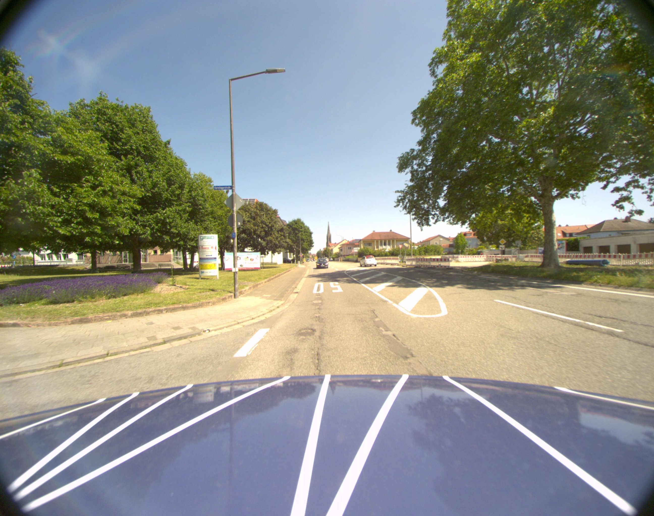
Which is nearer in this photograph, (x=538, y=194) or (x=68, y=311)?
(x=68, y=311)

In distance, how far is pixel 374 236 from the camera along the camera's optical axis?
7406cm

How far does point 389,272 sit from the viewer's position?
20.5 meters

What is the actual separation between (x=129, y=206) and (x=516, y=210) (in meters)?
28.7

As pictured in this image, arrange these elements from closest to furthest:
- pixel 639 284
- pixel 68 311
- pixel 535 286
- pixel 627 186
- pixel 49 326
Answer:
pixel 49 326 → pixel 68 311 → pixel 639 284 → pixel 535 286 → pixel 627 186

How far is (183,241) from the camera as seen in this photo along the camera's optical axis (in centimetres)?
1656

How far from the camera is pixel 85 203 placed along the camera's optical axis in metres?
9.74

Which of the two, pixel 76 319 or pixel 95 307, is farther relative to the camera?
pixel 95 307

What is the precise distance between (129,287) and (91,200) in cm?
501

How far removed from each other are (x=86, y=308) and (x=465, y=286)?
14.4m

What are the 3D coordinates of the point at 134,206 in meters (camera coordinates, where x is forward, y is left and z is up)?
(12.06, 10.19, 2.81)

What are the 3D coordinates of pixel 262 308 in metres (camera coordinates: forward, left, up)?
(7.87, 2.26, -1.65)

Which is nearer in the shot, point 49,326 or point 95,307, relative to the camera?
point 49,326

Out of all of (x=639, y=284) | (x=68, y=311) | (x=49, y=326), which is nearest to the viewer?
(x=49, y=326)

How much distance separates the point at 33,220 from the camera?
810cm

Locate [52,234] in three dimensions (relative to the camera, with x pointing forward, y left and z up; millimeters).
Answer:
(9265, 11145, 1063)

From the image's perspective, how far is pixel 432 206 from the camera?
1864 centimetres

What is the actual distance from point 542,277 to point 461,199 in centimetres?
620

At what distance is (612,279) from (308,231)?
5785cm

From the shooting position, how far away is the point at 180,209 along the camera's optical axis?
54.6 feet

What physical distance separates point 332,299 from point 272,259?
4229cm

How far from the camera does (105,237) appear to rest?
1101 cm

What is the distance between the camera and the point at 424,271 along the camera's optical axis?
20059mm
